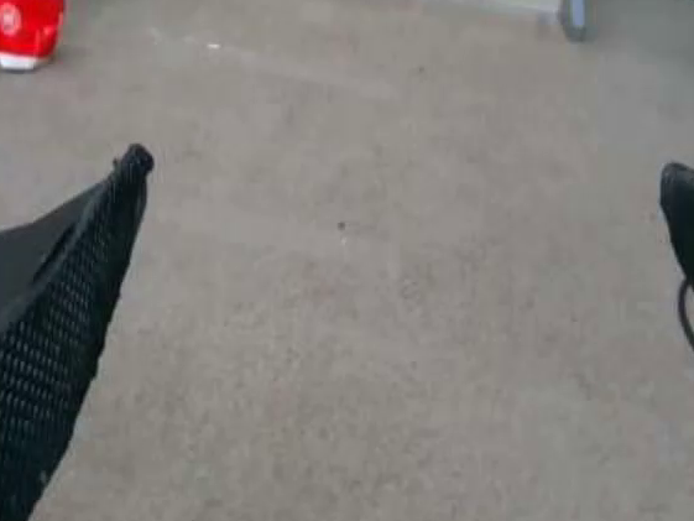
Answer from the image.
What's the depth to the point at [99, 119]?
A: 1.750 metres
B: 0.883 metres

B: 0.883 metres

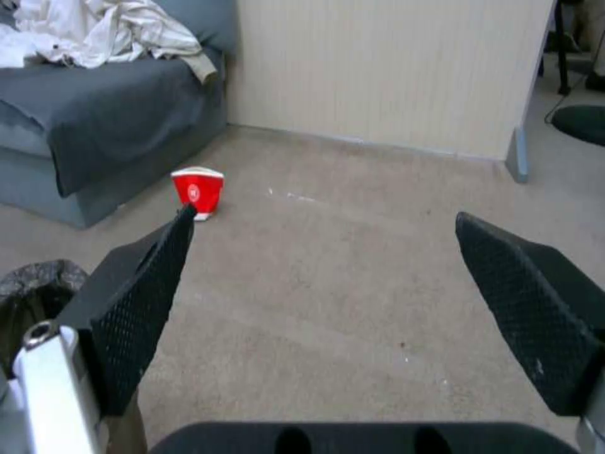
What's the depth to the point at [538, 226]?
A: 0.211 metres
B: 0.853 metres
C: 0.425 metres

B: 0.853 metres

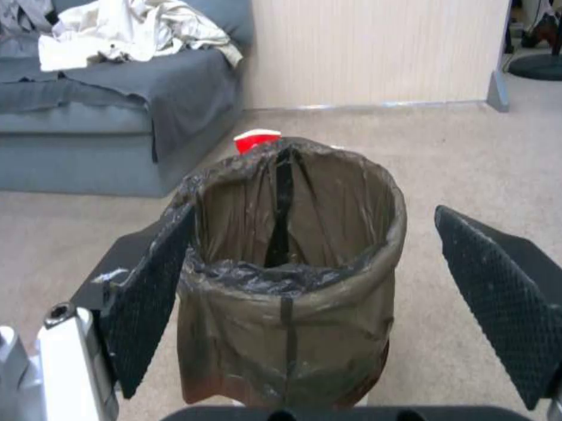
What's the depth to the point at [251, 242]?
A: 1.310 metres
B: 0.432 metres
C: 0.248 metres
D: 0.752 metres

B: 0.432 metres

